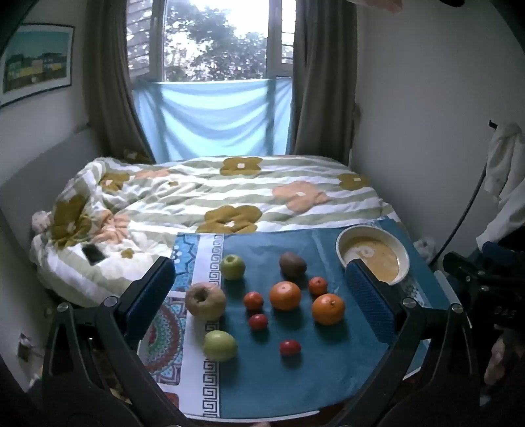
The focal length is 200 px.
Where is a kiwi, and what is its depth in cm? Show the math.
Position in the image: (292, 266)
Endpoints: (286, 276), (297, 255)
Apparent size = √((297 − 286)² + (276 − 255)²) = 24 px
Real size ≈ 4.9 cm
Depth = focal length × real size ÷ apparent size = 200 × 4.9 ÷ 24 = 40.8 cm
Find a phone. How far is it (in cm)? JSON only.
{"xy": [94, 254], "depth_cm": 61.4}
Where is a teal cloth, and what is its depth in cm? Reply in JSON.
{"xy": [327, 359], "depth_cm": 24.4}
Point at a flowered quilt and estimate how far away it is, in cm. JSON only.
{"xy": [130, 209], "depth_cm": 89.5}
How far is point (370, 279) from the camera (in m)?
0.083
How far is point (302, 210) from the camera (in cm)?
93.3
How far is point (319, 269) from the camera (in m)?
0.419
